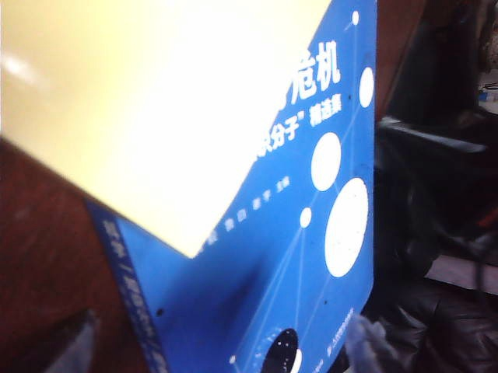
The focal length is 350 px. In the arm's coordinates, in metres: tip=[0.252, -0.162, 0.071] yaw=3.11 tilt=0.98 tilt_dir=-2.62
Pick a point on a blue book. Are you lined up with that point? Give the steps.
Blue book: pixel (311, 257)
Spot straight below the gripper: (177, 310)
Gap right in the image ~ 0.080 m
Gap up in the image ~ 0.002 m
Image right, in the arm's axes = (cos(yaw), sin(yaw)) = (cos(3.11), sin(3.11)) = (-1.000, 0.032)
Image up, in the arm's axes = (-sin(yaw), cos(yaw)) = (-0.032, -1.000)
Move = gap right * image right + gap up * image up = 0.080 * (-1.000, 0.032) + 0.002 * (-0.032, -1.000) = (-0.080, 0.001) m
New position = tip + move = (0.252, -0.162) + (-0.080, 0.001) = (0.172, -0.161) m
Length of the move = sqrt((-0.080)**2 + 0.001**2) = 0.080 m
Lined up (within 0.02 m)? 0.080 >= 0.02, so no
